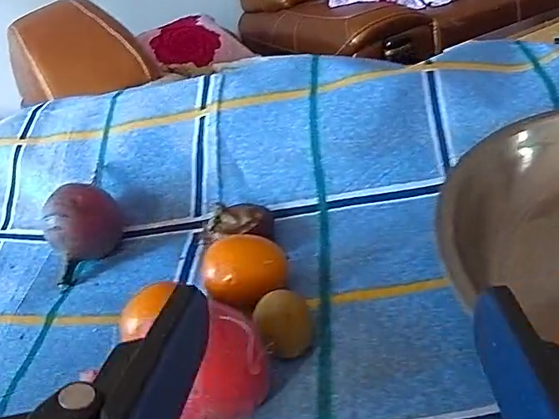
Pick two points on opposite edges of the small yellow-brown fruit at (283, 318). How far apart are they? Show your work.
Physical span ≈ 3.0 cm
Endpoints: (270, 292), (301, 354)
Span in pixels = √((301 - 270)² + (354 - 292)²) = 69 px
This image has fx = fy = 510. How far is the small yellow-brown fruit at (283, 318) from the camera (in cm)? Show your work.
Depth = focal length · physical span / span in pixels = 510 · 3.0 / 69 = 22.2 cm
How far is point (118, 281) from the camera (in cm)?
27.4
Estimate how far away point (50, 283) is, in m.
0.28
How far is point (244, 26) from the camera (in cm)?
257.4
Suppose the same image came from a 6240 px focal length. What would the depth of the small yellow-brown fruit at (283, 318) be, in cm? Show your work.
Depth = focal length · physical span / span in pixels = 6240 · 3.0 / 69 = 271.3 cm
